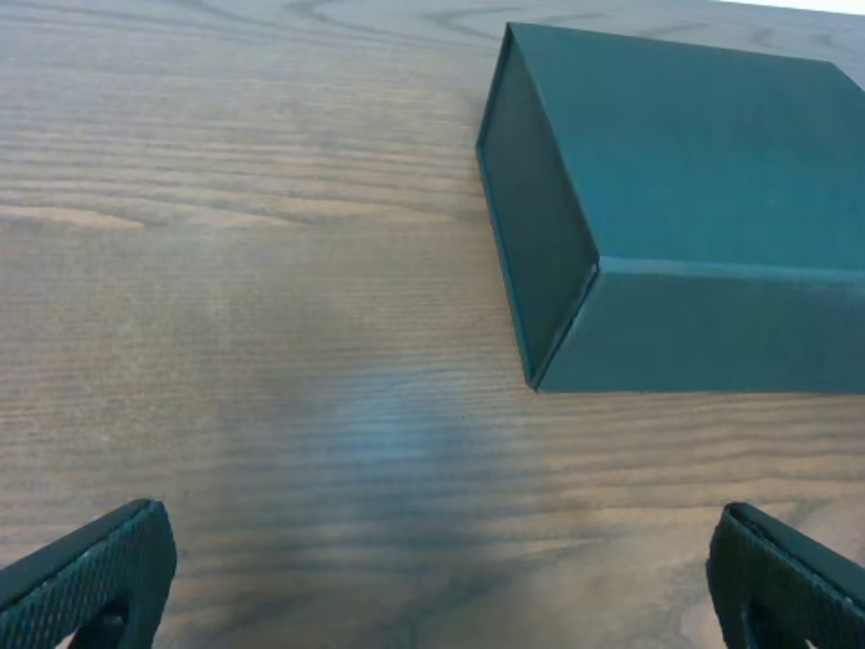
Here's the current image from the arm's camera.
**Camera view: the box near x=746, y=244 left or right of the gripper?**
Right.

**If we only count the gripper's forward direction, how far is the box from the fingertips?**
Around 5.4 inches.

